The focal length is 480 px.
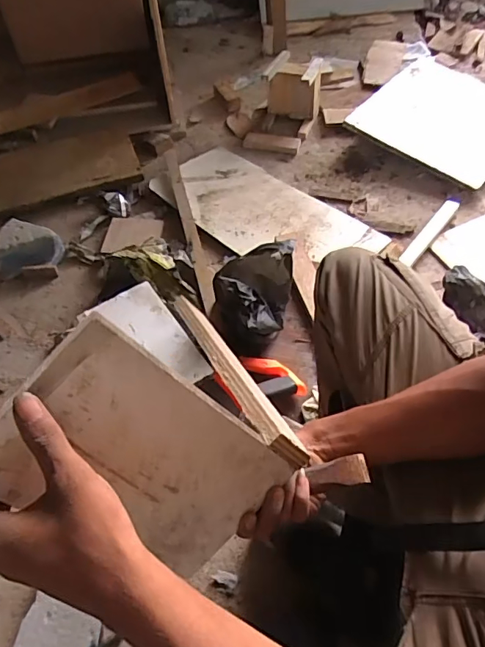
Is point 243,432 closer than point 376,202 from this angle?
Yes

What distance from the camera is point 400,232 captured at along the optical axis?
3.575 feet

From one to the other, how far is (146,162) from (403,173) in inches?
25.74

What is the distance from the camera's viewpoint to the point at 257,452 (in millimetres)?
423

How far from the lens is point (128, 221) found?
44.69 inches

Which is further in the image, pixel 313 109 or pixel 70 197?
pixel 313 109

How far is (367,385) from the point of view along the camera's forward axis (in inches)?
22.30

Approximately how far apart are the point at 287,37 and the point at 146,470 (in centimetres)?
168.1

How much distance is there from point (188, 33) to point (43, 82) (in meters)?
0.55

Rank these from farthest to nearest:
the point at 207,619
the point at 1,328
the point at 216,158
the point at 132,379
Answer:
the point at 216,158
the point at 1,328
the point at 132,379
the point at 207,619

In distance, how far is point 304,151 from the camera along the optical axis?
1292 millimetres

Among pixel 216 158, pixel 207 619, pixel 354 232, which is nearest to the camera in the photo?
pixel 207 619

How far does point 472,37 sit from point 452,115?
0.61 metres

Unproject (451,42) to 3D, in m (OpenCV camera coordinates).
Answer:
(0.727, -0.975, 1.659)

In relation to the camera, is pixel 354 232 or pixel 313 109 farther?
pixel 313 109

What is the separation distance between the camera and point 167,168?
1.23 m

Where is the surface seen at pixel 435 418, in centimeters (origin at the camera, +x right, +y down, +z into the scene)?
(18.1, 8.9, 45.1)

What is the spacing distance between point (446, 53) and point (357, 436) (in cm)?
162.3

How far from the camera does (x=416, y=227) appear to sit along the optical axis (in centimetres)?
109.2

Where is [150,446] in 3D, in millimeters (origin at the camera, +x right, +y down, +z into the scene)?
(-72, 96, 377)

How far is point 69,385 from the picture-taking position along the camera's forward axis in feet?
1.07

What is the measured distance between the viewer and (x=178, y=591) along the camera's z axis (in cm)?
27.0

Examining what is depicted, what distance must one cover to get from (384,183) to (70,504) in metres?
1.10
